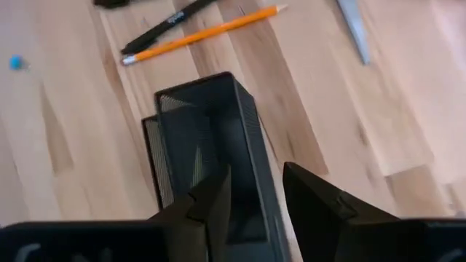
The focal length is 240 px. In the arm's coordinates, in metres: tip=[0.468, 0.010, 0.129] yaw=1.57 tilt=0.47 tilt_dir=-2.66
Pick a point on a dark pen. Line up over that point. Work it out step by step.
Dark pen: at (146, 40)
Spot straight below the gripper: (278, 157)
Gap right in the picture: about -0.141 m
Gap up in the picture: about 0.126 m
Picture right, in the arm's axes = (cos(yaw), sin(yaw)) = (cos(1.57), sin(1.57)) = (0.001, 1.000)
Picture up, in the arm's axes = (-sin(yaw), cos(yaw)) = (-1.000, 0.001)
Move = gap right * picture right + gap up * picture up = -0.141 * (0.001, 1.000) + 0.126 * (-1.000, 0.001) = (-0.126, -0.141) m
Target = tip + move = (0.468, 0.010) + (-0.126, -0.141) = (0.342, -0.131) m
Distance to move = sqrt((-0.126)^2 + (-0.141)^2) = 0.189 m
Lined up already (within 0.02 m)? 0.189 >= 0.02, so no
